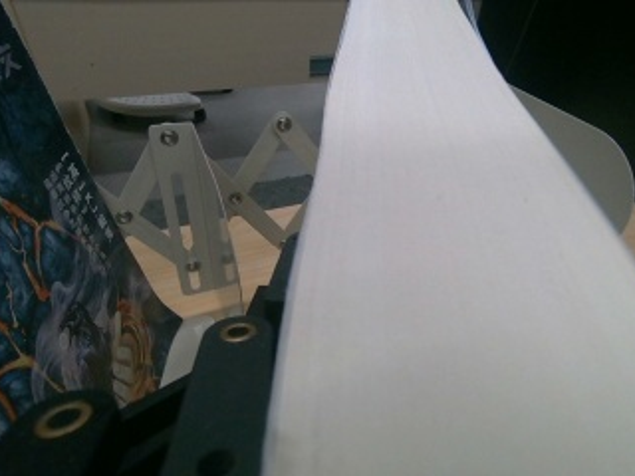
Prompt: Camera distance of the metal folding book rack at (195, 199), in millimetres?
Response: 275 mm, roughly.

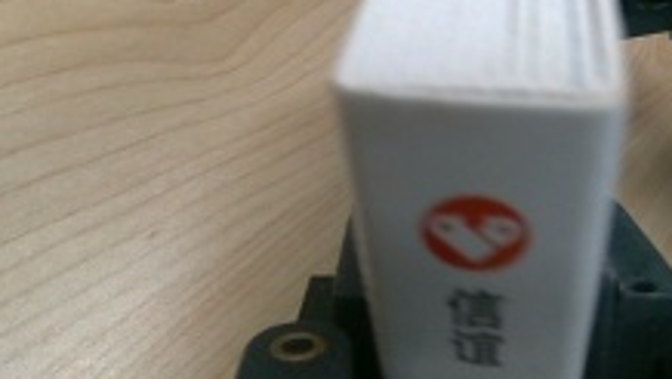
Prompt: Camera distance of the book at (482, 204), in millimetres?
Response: 52 mm, roughly.

